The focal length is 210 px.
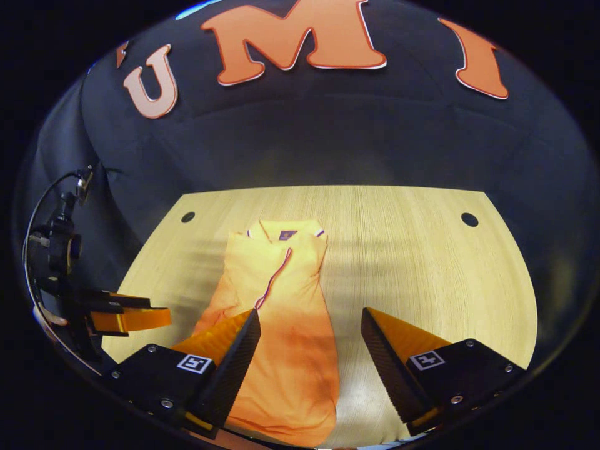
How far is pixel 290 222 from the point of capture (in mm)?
496

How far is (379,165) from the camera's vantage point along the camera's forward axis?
1.593 feet

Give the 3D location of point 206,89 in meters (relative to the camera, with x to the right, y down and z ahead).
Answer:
(-0.229, -0.375, 0.340)

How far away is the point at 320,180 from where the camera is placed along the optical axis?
577mm

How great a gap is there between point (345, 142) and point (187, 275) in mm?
534

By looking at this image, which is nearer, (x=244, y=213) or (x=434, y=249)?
(x=434, y=249)

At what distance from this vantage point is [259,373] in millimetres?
244

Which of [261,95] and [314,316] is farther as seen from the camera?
[261,95]

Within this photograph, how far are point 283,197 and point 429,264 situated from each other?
442 millimetres

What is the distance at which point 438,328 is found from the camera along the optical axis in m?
0.238

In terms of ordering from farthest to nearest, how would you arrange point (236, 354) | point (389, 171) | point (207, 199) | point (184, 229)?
point (207, 199) > point (184, 229) > point (389, 171) > point (236, 354)

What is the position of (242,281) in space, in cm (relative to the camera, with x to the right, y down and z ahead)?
(-11.8, 13.0, 38.3)

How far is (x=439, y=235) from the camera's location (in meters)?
0.384

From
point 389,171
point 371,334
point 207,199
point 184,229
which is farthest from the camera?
point 207,199

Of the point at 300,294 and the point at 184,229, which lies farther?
the point at 184,229

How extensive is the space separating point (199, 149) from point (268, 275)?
0.467 m

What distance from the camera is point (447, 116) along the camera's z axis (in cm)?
29.7

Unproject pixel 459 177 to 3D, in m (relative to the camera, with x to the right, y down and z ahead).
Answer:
(0.466, -0.165, 0.438)

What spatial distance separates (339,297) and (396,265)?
13.5 cm

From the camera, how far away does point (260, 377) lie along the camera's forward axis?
0.237 m

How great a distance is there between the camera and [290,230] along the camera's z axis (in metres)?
0.474

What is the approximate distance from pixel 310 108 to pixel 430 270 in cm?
46.4

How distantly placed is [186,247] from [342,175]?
49.8 centimetres
